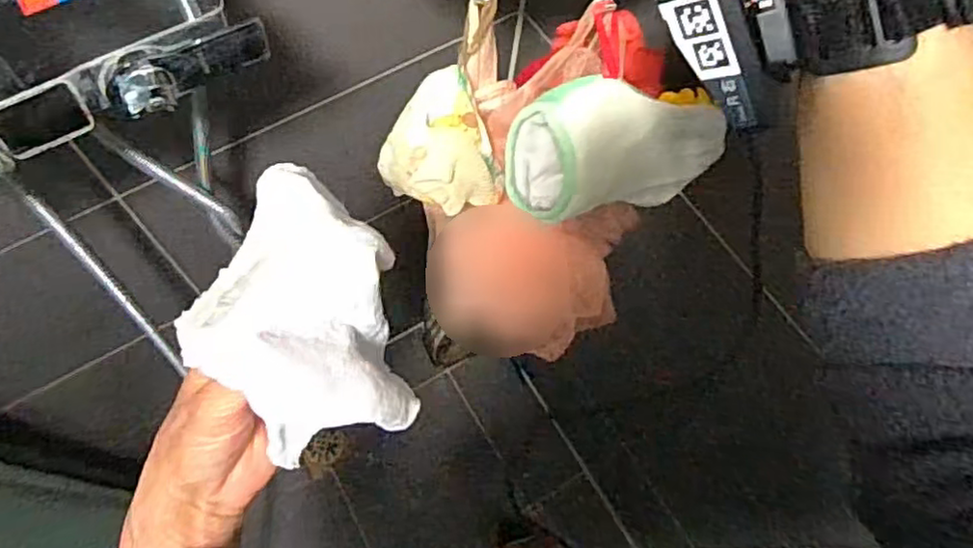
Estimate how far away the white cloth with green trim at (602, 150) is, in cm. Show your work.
Opposite edges: (504, 161), (727, 125)
True size ≈ 15.5 cm
Apparent size = √((727 − 504)² + (161 − 125)²) = 226 px
Focal length ≈ 670 px
Depth = focal length × true size / apparent size = 670 × 15.5 / 226 = 46.0 cm
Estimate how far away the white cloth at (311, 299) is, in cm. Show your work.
Opposite edges: (244, 237), (412, 424)
True size ≈ 12.9 cm
Apparent size = √((412 − 244)² + (424 − 237)²) = 251 px
Depth = focal length × true size / apparent size = 670 × 12.9 / 251 = 34.4 cm
